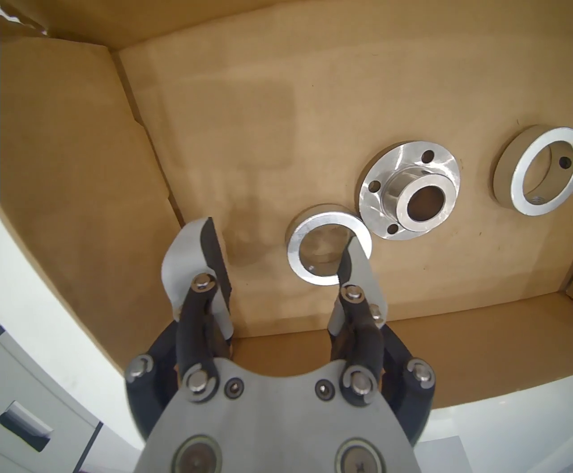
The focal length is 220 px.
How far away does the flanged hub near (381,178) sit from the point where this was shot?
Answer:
11.3cm
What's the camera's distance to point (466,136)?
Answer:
10.9cm
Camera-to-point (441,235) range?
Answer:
13.6cm
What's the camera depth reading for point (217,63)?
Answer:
9.8cm
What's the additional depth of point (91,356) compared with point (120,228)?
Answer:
11.1cm
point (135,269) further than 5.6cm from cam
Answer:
yes
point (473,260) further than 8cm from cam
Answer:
yes
